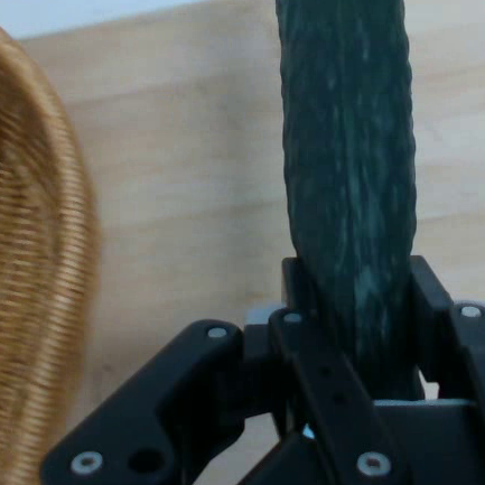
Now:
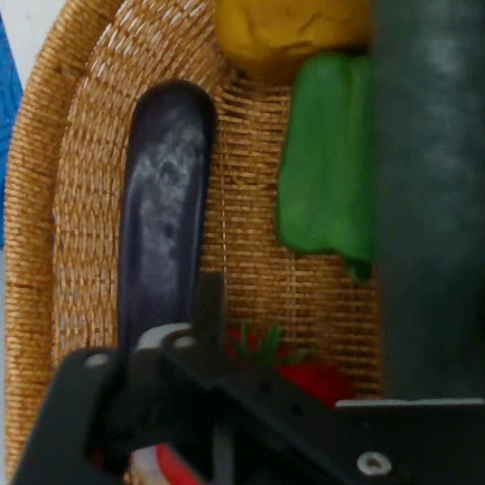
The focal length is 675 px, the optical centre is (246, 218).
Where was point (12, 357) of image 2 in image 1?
out of view
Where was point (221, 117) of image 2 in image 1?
out of view
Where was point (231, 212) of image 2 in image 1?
out of view
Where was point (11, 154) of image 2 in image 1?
out of view
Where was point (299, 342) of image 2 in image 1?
out of view
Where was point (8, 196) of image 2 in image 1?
out of view
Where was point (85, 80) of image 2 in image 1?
out of view
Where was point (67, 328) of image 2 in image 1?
out of view
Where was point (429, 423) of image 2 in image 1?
on the gripper
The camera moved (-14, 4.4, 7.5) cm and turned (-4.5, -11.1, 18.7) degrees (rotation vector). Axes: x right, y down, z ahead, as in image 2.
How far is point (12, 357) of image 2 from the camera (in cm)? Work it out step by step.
Match in image 1: out of view, so can't triangulate
Depth by eye ≈ 27.7 cm
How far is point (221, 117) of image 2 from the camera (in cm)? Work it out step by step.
Match in image 1: out of view, so can't triangulate
Depth by eye ≈ 31.3 cm
